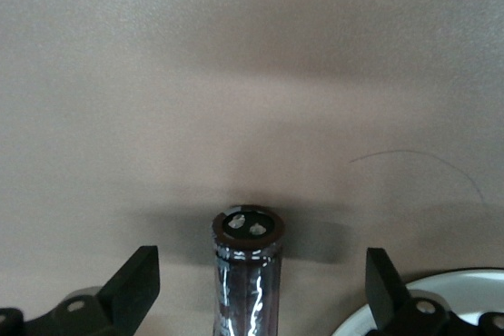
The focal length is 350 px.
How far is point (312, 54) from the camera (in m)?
0.133
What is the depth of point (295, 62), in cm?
13.4
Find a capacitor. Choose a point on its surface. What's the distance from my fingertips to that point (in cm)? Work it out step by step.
Where the fingertips would meet: pixel (262, 266), depth ≈ 16.4 cm
Capacitor: pixel (249, 275), depth ≈ 13.2 cm
Ahead = object depth - fingertip depth = 13.2 - 16.4 = -3.2 cm
Right of the fingertips ≈ -0.3 cm
Down from the fingertips ≈ -0.9 cm
Distance = sqrt(ahead^2 + right^2 + down^2) = sqrt((-3.2)^2 + (-0.3)^2 + (-0.9)^2) = 3.3 cm
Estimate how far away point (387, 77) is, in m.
0.135
